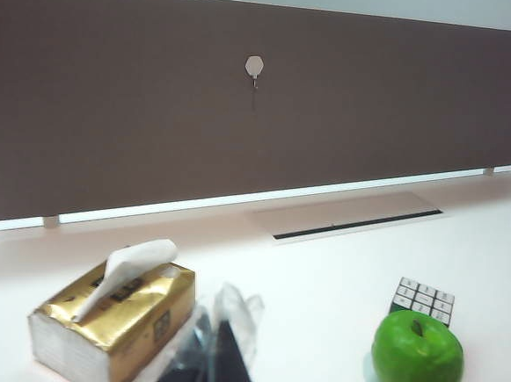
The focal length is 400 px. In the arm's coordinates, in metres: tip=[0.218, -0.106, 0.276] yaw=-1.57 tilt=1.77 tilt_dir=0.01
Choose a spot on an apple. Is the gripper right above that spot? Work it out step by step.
Apple: pixel (416, 349)
Going straight down, the gripper lands: below the image
Error right in the image ≈ 0.162 m
Error up in the image ≈ 0.213 m
Image right, in the arm's axes = (cos(yaw), sin(yaw)) = (cos(-1.57), sin(-1.57)) = (0.001, -1.000)
Image up, in the arm's axes = (-sin(yaw), cos(yaw)) = (1.000, 0.001)
Move = error right × image right + error up × image up = 0.162 × (0.001, -1.000) + 0.213 × (1.000, 0.001) = (0.213, -0.162) m
Target = tip + move = (0.218, -0.106) + (0.213, -0.162) = (0.431, -0.268) m
Length of the move = √(0.213² + (-0.162)²) = 0.268 m
Lined up (within 0.02 m)? 0.268 ≥ 0.02, so no
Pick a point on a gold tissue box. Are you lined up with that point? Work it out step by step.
Gold tissue box: pixel (107, 347)
Going straight down, the gripper lands: below the image
Error right in the image ≈ -0.103 m
Error up in the image ≈ 0.195 m
Image right, in the arm's axes = (cos(yaw), sin(yaw)) = (cos(-1.57), sin(-1.57)) = (0.001, -1.000)
Image up, in the arm's axes = (-sin(yaw), cos(yaw)) = (1.000, 0.001)
Move = error right × image right + error up × image up = -0.103 × (0.001, -1.000) + 0.195 × (1.000, 0.001) = (0.195, 0.103) m
Target = tip + move = (0.218, -0.106) + (0.195, 0.103) = (0.413, -0.003) m
Length of the move = √(0.195² + 0.103²) = 0.221 m
Lined up (within 0.02 m)? 0.221 ≥ 0.02, so no
